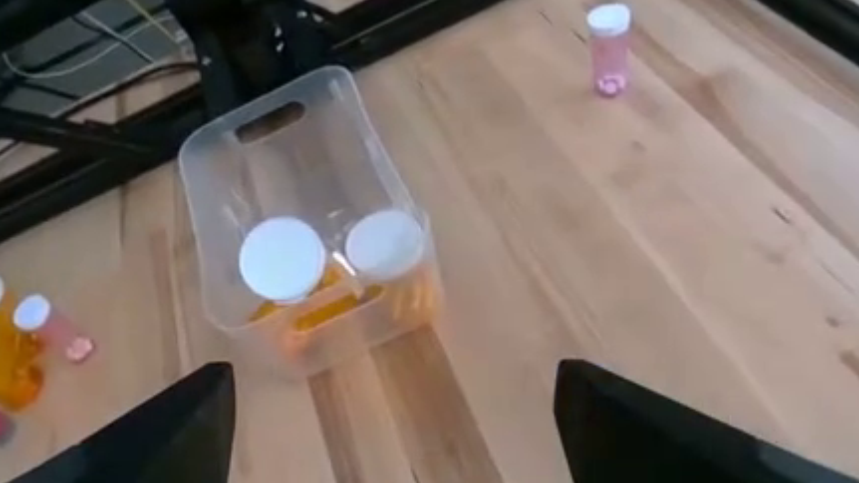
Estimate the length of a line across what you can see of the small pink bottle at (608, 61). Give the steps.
Actual size ≈ 6.5 cm
Edge pixels: (608, 2), (608, 96)
Size in pixels = 96 - 2 = 94 px
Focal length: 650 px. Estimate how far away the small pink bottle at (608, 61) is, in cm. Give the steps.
Depth = focal length × actual size / size in pixels = 650 × 6.5 / 94 = 44.9 cm
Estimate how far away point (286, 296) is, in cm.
32.8
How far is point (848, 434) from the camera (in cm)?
30.2
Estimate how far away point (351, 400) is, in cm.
40.1
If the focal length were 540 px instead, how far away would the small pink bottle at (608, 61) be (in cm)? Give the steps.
Depth = focal length × actual size / size in pixels = 540 × 6.5 / 94 = 37.3 cm
